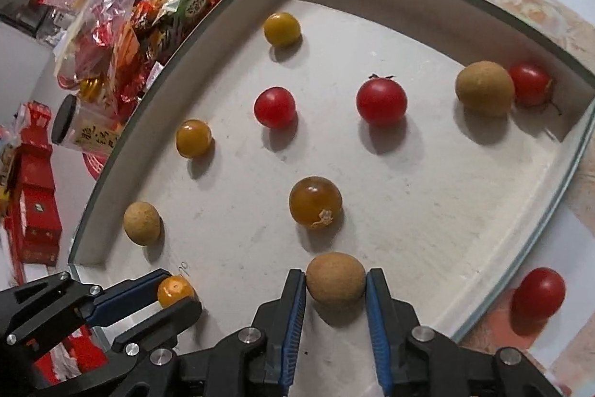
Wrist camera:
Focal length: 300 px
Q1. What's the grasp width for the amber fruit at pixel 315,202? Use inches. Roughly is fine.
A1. 1 inch

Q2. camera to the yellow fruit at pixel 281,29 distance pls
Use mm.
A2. 148 millimeters

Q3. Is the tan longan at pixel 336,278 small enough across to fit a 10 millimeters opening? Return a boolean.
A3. False

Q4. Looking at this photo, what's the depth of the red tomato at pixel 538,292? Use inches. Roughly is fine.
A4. 4 inches

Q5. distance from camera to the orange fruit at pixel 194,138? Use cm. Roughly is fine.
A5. 15 centimeters

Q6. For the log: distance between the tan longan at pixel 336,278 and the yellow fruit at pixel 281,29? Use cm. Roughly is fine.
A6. 14 centimeters

